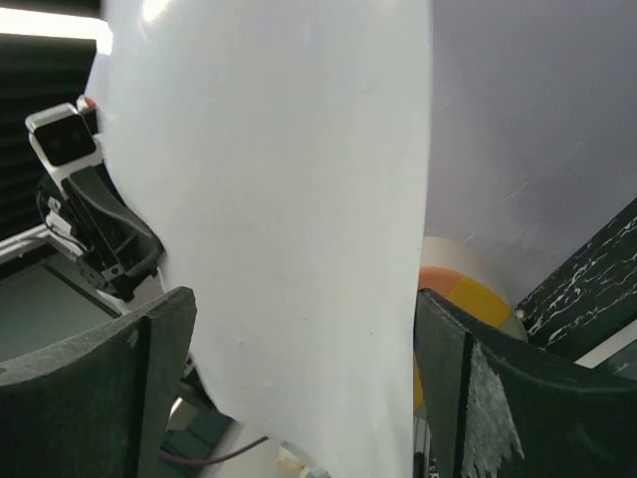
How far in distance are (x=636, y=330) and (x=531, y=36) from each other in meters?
0.45

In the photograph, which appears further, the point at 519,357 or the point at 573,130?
the point at 573,130

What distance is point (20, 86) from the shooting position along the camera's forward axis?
2.46 m

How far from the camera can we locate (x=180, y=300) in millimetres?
135

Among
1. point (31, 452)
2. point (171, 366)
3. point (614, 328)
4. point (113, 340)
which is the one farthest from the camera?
point (614, 328)

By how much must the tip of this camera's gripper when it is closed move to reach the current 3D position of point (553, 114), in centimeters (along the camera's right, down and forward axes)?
(37.9, -21.7, 52.7)

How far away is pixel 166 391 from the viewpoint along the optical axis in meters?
0.12

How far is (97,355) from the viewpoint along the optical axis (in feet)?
0.28

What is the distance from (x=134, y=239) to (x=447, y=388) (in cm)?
30.0

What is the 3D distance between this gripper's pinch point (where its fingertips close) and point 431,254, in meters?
0.51

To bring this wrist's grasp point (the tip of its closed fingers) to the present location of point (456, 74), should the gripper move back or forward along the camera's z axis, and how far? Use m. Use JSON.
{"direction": "forward", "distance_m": 0.548}

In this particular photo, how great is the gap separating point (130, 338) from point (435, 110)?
2.340 ft

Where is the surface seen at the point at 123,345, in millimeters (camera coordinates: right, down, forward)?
(-43, 24, 96)

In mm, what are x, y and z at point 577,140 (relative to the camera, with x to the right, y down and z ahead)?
(413, -156, 679)

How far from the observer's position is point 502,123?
2.307ft

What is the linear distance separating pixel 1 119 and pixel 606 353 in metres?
3.03

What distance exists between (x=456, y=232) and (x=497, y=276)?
11.3cm

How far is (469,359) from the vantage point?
9.2 cm

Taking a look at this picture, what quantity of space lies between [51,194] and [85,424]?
1.383 ft

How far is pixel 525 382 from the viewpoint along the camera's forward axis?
67mm

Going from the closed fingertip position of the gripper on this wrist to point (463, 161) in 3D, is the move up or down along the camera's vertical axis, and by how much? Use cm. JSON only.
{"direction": "up", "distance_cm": 15.2}

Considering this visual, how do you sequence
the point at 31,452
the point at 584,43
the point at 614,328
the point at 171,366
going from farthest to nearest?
the point at 584,43, the point at 614,328, the point at 171,366, the point at 31,452

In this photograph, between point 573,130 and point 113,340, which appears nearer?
point 113,340

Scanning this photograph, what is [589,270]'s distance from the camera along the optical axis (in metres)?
0.65

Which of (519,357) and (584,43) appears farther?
(584,43)

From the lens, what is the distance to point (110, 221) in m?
0.36

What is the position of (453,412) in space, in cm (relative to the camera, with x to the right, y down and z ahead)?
(3.2, 4.2, 10.2)
